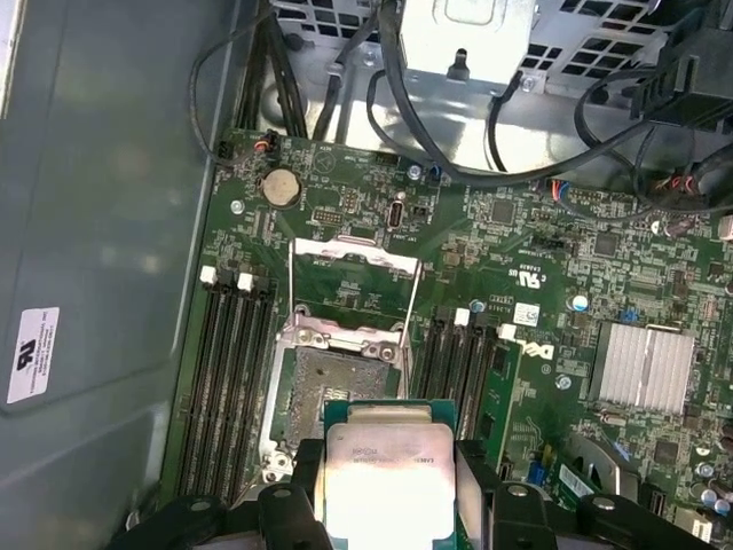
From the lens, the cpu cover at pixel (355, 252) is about 25.1 centimeters away.
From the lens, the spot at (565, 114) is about 26.2 centimeters away.
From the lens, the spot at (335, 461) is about 15.1 centimeters away.
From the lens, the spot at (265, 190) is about 25.0 centimeters away.
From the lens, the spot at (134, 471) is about 23.7 centimeters away.
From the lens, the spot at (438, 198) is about 25.1 centimeters away.
